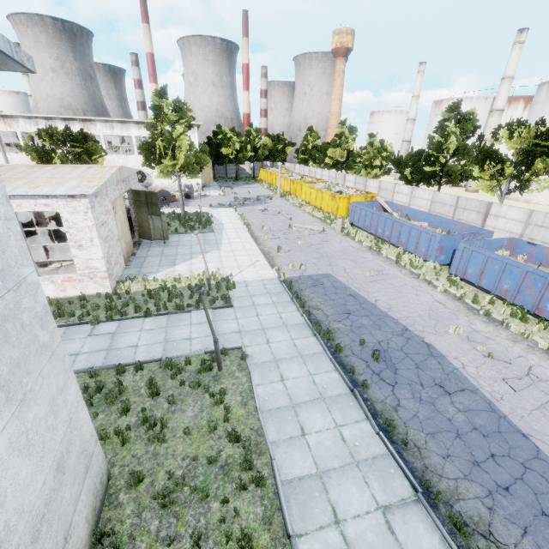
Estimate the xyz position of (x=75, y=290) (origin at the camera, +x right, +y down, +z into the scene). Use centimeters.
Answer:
(-1006, 80, 1391)

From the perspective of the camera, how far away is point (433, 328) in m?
12.2

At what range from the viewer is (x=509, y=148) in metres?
22.9

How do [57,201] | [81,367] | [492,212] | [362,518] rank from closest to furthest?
[362,518]
[81,367]
[57,201]
[492,212]

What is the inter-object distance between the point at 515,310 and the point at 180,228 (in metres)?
24.7

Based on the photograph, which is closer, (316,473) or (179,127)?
(316,473)

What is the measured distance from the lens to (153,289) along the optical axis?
14.0 meters

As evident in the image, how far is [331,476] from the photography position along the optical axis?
6.61 meters

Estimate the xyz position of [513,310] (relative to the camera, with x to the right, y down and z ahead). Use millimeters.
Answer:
(11464, 1749, 13172)

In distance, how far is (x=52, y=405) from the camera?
4.41 meters

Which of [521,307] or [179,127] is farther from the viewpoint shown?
[179,127]

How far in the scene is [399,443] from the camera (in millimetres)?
7406

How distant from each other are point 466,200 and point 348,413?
908 inches

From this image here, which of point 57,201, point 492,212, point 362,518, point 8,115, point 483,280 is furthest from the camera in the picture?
point 8,115

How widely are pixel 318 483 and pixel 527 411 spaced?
707cm

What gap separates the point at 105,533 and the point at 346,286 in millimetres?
13532

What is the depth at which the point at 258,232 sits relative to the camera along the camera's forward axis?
25000 mm

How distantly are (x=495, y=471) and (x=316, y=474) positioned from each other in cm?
446

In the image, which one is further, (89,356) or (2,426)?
(89,356)

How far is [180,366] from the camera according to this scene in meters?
9.35

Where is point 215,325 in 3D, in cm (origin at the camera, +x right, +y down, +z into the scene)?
(-257, 223, 1199)

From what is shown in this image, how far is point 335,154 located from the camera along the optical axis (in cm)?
4572

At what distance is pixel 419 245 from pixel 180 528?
20081 mm
